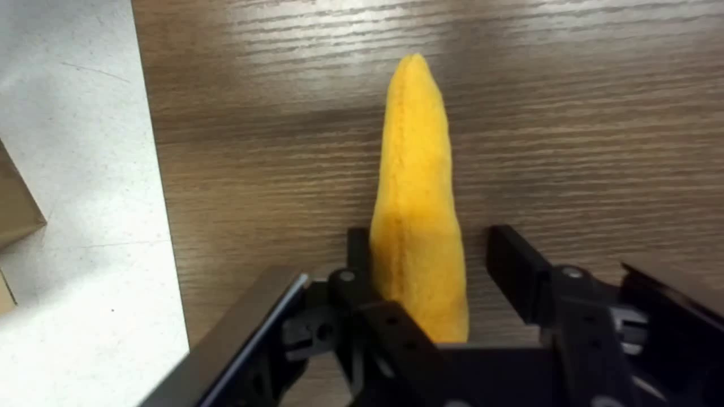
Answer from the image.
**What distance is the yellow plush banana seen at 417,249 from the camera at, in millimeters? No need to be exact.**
Approx. 140 mm.

